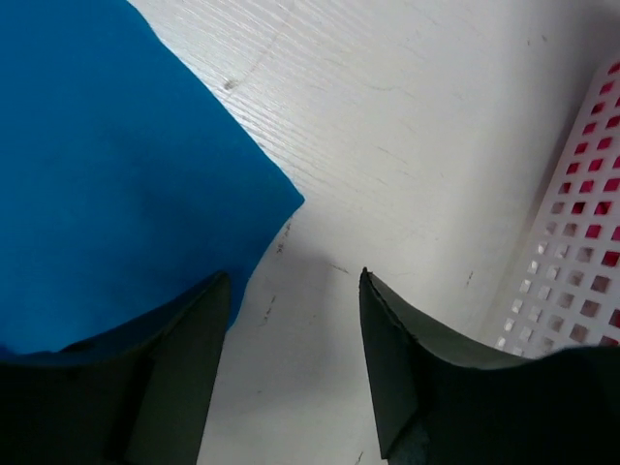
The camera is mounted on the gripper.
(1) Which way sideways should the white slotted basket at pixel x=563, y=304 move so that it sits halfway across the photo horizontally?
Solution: left
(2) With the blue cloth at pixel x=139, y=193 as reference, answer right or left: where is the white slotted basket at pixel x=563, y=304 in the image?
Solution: right
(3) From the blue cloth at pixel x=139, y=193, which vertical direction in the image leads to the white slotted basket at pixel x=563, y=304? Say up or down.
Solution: down
